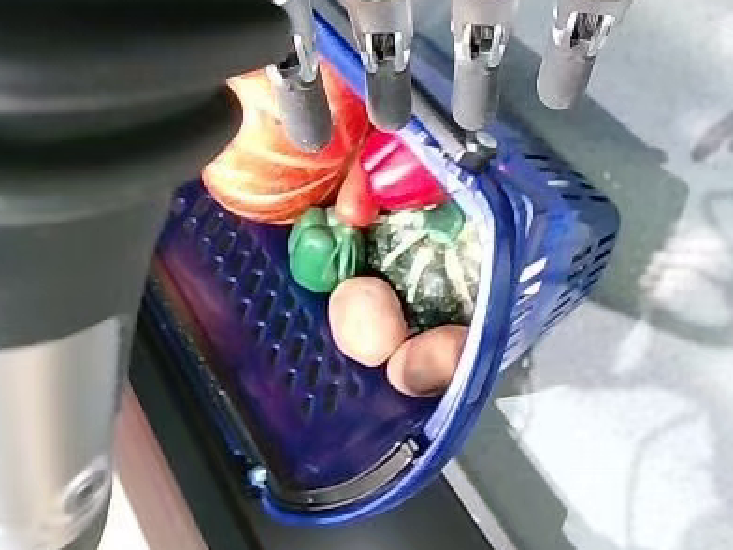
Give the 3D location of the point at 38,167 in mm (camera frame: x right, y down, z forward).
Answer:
(-28, -9, 55)

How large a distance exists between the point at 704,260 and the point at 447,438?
385 millimetres

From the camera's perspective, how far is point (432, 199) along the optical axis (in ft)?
1.725

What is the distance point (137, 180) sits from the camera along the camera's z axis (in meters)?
0.062

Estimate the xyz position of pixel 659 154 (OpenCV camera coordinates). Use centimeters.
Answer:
(30.8, -12.7, 59.2)

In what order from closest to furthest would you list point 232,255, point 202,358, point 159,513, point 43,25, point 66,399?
point 43,25 → point 66,399 → point 159,513 → point 202,358 → point 232,255

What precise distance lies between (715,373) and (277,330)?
45.5cm

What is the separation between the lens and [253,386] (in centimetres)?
51.1

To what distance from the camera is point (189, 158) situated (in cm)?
6.6

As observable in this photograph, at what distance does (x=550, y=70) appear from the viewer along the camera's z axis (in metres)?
0.172

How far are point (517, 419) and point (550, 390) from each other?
0.217 ft

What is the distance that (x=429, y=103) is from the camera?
32.8 cm

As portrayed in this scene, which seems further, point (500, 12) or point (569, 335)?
point (569, 335)

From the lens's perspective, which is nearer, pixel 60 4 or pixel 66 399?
pixel 60 4

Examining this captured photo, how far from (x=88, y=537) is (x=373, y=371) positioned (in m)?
0.487

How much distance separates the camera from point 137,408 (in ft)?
1.521

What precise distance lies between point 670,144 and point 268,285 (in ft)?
1.437

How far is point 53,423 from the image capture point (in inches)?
2.97

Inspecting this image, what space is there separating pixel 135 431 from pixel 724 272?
1.822 feet

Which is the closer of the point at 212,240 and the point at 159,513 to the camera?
the point at 159,513

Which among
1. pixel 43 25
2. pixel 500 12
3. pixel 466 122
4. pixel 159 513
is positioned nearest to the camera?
pixel 43 25

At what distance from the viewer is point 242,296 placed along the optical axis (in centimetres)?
58.8

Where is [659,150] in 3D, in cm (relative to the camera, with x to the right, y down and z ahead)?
(30.8, -13.0, 59.2)
